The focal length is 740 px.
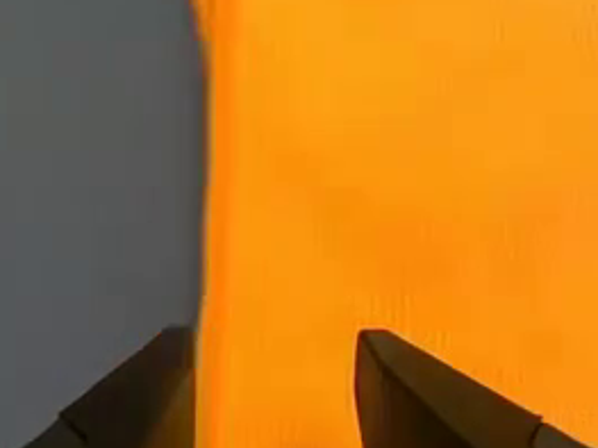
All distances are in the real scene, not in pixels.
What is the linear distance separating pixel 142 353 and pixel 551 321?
0.09 meters

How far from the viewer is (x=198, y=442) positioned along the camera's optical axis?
5.38 inches

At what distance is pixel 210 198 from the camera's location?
157 millimetres

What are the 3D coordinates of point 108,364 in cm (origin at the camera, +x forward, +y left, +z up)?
(14.5, 3.9, -2.9)

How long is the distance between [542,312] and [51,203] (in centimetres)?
10.5

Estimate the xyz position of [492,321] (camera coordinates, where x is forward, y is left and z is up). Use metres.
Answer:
(0.150, -0.037, -0.019)

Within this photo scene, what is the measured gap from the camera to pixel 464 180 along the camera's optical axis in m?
0.16

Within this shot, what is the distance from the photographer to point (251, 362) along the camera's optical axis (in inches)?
5.65

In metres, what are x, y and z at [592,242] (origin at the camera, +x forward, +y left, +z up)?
(0.158, -0.059, -0.004)

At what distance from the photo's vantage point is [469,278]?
0.15 metres

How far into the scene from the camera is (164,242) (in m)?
0.16

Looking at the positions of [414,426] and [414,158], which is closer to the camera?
[414,426]

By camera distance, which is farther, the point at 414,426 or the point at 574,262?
the point at 574,262

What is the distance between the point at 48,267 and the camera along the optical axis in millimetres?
152

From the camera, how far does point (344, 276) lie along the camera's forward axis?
15.1 cm

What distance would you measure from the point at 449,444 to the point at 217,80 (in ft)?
0.36

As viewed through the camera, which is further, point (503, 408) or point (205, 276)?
point (205, 276)

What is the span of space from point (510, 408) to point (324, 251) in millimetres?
76

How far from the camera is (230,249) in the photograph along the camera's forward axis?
15.2 centimetres

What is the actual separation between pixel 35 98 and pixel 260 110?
0.05 metres
